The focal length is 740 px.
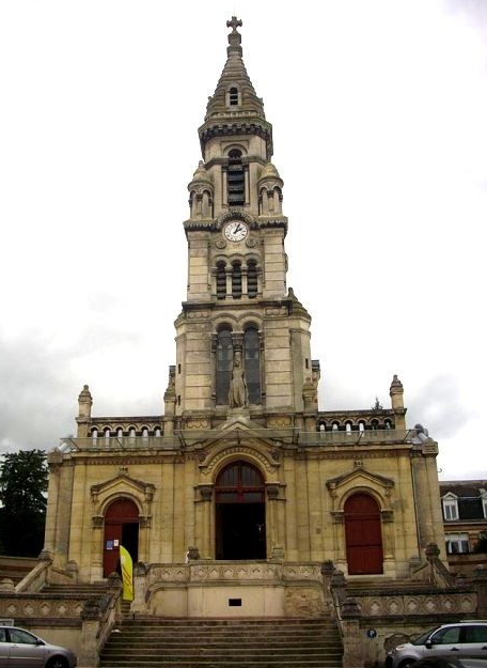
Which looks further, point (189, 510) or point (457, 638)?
point (189, 510)

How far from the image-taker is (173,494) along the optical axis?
3445 centimetres

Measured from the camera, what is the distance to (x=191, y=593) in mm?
25901

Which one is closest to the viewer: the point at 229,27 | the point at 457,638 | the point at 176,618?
the point at 457,638

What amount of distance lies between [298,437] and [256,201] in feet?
47.7

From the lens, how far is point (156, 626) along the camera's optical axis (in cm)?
2221

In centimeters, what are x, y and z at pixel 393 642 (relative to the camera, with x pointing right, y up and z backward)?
(418, -860, -2048)

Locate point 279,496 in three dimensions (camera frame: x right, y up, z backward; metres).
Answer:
(1.61, -7.31, -33.14)

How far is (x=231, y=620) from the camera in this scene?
2304 cm

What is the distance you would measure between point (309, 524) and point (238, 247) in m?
15.4

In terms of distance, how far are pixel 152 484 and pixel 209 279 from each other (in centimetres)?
1156

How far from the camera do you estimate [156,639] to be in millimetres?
21245

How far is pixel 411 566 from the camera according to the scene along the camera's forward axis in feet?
106

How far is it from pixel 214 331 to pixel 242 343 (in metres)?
1.63

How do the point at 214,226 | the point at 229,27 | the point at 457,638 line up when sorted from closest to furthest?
the point at 457,638, the point at 214,226, the point at 229,27

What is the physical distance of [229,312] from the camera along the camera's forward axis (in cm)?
3885

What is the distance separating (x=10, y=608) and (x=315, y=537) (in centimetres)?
1530

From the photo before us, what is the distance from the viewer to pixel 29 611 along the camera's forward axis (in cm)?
2204

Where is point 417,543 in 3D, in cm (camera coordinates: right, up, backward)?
(777, -937, -3292)

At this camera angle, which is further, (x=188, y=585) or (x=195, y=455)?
(x=195, y=455)

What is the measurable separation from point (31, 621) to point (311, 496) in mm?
15597

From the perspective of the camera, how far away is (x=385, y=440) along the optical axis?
1360 inches

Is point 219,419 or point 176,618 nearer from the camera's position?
point 176,618
